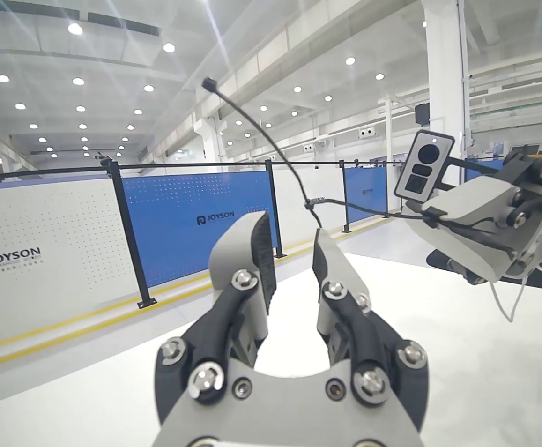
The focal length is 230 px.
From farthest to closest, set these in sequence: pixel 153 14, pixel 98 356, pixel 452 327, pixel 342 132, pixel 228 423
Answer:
pixel 342 132, pixel 153 14, pixel 98 356, pixel 452 327, pixel 228 423

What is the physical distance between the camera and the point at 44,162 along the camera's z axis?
5553mm

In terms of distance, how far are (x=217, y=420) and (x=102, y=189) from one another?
218.2 cm

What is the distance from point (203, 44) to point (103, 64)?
181.0 centimetres

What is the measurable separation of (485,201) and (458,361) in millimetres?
281

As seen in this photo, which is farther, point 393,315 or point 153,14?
point 153,14

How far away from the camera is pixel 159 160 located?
5.963 m

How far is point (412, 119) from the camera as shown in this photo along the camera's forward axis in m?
4.987

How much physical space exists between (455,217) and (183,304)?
2.040 meters

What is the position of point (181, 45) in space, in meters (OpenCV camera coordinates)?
(-1.643, -3.238, 4.123)

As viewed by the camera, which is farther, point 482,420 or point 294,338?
point 294,338

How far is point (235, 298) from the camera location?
0.275 ft

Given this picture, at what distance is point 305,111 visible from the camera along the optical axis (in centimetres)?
570.8

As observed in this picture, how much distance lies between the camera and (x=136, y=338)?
1.464 meters

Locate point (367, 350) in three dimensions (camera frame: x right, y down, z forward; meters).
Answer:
(0.029, 0.038, 0.062)

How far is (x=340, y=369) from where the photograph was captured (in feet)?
0.195

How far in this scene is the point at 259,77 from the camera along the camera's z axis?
4.855m

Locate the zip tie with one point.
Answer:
(264, 136)
